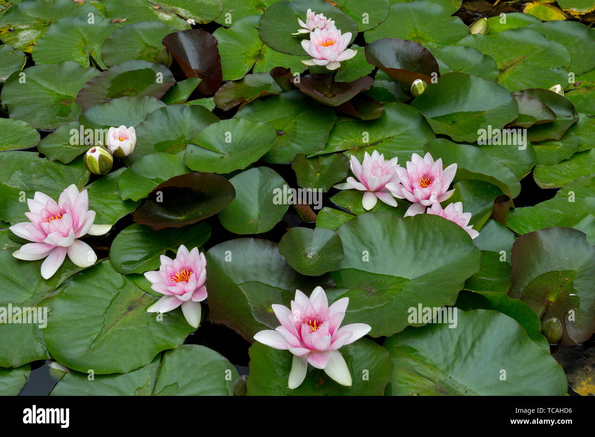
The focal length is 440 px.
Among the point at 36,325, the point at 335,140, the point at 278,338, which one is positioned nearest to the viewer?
the point at 278,338

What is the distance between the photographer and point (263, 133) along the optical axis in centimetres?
274

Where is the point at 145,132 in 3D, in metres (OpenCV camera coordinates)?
(-0.99, -0.56, 2.85)

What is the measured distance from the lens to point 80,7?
13.3ft

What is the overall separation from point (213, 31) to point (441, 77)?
2170 millimetres

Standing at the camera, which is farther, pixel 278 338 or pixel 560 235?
pixel 560 235

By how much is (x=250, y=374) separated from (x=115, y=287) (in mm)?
890

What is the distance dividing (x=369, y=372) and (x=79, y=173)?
2.11 meters

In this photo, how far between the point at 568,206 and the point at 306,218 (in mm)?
1510

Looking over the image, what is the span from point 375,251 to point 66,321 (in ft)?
4.87

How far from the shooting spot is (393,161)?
8.21 feet

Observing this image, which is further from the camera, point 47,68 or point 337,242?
point 47,68

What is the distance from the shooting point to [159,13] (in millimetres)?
4023

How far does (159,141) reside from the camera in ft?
9.33

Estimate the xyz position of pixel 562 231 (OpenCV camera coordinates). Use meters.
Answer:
(1.29, 0.06, 2.14)

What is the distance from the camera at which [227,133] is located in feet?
9.14

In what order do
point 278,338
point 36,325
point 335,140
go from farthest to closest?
point 335,140
point 36,325
point 278,338

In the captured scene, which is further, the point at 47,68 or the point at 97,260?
the point at 47,68

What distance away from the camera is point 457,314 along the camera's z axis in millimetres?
1917

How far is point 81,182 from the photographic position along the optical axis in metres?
2.67

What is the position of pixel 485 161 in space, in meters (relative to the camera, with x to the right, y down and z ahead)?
(1.12, -0.34, 2.62)

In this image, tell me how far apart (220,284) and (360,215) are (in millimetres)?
766

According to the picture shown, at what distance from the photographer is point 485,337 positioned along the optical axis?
1833mm
